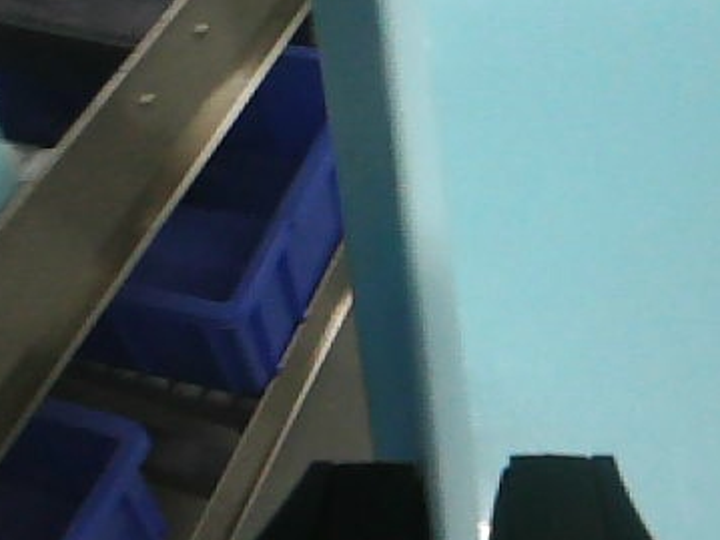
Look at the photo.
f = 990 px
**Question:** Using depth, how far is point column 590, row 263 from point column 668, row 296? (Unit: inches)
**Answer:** Looks like 0.7 in.

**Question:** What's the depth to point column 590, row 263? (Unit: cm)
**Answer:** Depth: 19.9 cm.

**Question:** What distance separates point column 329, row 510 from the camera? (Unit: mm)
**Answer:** I'd estimate 100 mm.

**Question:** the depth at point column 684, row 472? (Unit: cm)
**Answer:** Estimated at 17.8 cm.

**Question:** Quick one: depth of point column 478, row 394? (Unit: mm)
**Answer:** Looks like 190 mm.

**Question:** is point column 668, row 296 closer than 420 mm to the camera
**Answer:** Yes

